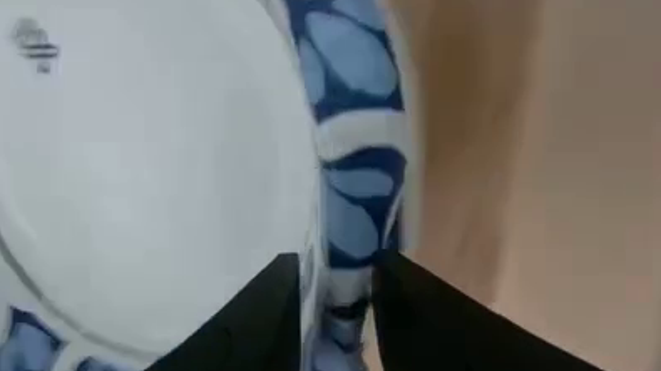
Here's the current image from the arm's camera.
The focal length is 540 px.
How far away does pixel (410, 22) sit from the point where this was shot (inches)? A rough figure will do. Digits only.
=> 6
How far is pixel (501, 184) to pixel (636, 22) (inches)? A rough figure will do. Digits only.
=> 2
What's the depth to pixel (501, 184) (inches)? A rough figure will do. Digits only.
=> 6
